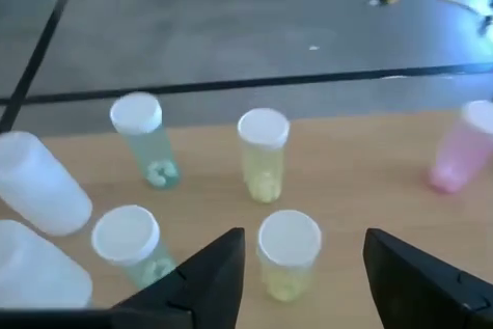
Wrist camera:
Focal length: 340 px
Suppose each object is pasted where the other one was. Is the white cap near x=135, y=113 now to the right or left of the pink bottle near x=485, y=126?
right
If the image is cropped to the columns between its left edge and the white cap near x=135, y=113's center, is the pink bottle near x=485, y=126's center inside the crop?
no
